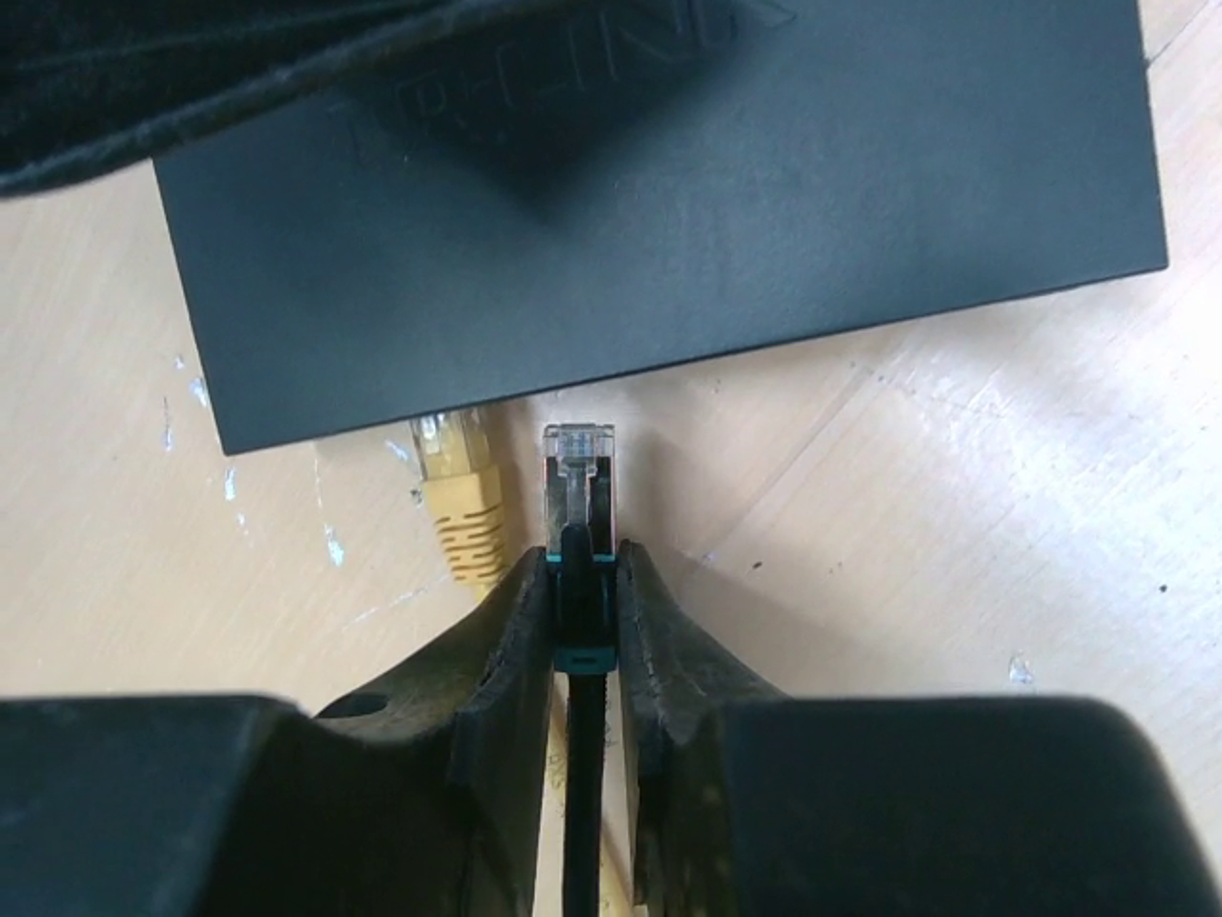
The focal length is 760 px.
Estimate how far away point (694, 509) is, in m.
0.142
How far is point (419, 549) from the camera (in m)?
0.163
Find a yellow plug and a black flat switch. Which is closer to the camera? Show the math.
Yellow plug: at (455, 501), depth ≈ 14.2 cm
Black flat switch: at (764, 172), depth ≈ 10.5 cm
Compare the depths: 10.5 < 14.2
Answer: black flat switch
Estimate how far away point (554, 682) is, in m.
0.126
